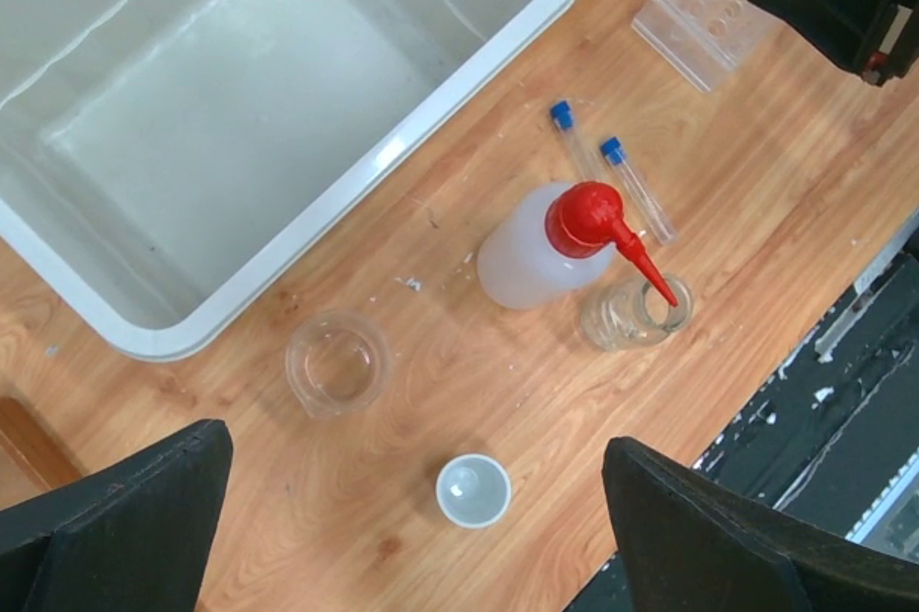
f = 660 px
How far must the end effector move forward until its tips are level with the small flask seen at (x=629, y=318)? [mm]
It's 190 mm.

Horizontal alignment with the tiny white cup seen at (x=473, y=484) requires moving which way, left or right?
right

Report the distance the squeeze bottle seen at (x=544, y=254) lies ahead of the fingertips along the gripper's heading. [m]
0.175 m along the approach axis.

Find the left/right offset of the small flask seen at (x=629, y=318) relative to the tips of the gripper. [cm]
From here, 12.4 cm to the right.

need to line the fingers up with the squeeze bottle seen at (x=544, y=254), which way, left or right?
My answer: right.

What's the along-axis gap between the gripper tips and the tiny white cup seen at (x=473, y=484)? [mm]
Estimated 121 mm.

